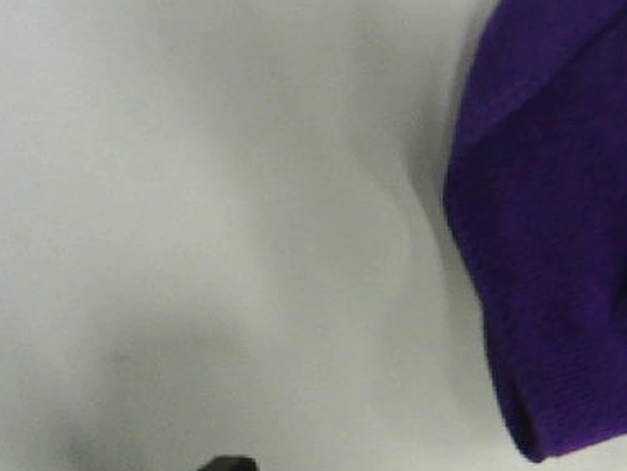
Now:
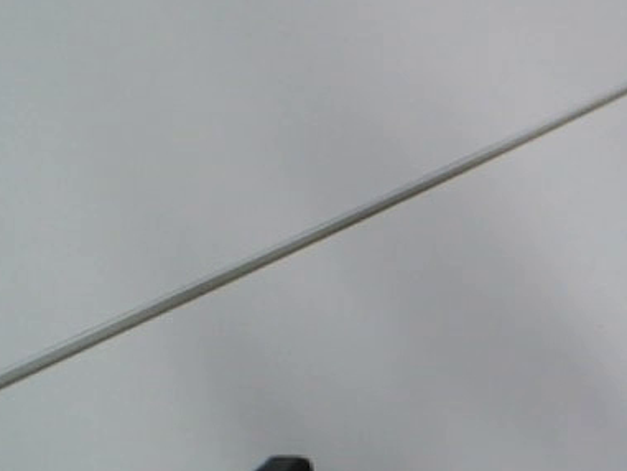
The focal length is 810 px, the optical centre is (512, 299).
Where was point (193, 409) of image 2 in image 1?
out of view
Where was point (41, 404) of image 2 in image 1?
out of view
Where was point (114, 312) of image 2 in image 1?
out of view
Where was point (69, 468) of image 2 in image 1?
out of view
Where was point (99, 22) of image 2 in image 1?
out of view
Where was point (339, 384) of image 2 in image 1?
out of view
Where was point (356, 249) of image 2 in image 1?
out of view
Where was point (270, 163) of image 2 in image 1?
out of view
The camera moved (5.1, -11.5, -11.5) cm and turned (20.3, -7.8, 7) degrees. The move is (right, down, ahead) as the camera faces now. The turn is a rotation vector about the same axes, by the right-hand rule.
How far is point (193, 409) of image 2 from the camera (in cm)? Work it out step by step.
In image 1: out of view, so can't triangulate
Depth by eye ≈ 32.3 cm
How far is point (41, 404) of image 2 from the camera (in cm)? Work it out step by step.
In image 1: out of view, so can't triangulate
Depth by eye ≈ 31.9 cm
